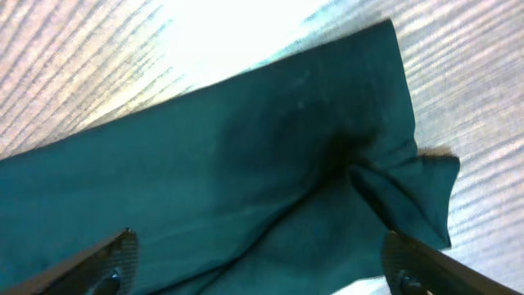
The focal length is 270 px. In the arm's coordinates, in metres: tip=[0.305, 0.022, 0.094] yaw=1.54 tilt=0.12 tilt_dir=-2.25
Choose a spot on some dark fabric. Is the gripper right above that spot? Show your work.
Dark fabric: pixel (260, 176)
Spot straight below the gripper: (274, 145)
Gap right in the image ≈ -0.009 m
Gap up in the image ≈ -0.025 m
Image right, in the arm's axes = (cos(yaw), sin(yaw)) = (cos(1.54), sin(1.54)) = (0.031, 1.000)
Image up, in the arm's axes = (-sin(yaw), cos(yaw)) = (-1.000, 0.031)
Move = gap right × image right + gap up × image up = -0.009 × (0.031, 1.000) + (-0.025) × (-1.000, 0.031) = (0.025, -0.010) m
New position = tip + move = (0.305, 0.022) + (0.025, -0.010) = (0.330, 0.012) m
Distance to move = √(0.025² + (-0.010)²) = 0.027 m
Lined up (within 0.02 m)? 0.027 ≥ 0.02, so no
